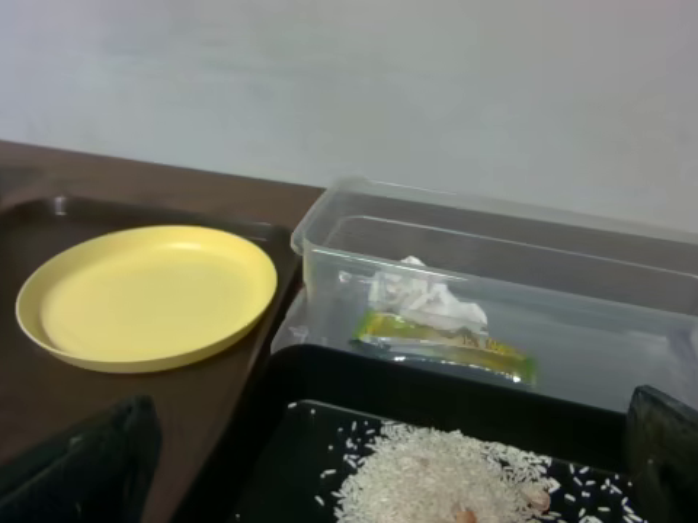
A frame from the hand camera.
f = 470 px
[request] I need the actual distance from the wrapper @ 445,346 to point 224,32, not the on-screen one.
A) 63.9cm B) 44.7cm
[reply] B
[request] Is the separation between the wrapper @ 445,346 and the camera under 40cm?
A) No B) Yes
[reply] B
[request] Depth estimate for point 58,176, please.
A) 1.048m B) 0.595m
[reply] B
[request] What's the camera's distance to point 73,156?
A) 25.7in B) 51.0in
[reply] A
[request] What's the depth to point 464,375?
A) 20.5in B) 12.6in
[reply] B
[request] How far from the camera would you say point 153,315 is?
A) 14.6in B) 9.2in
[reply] A
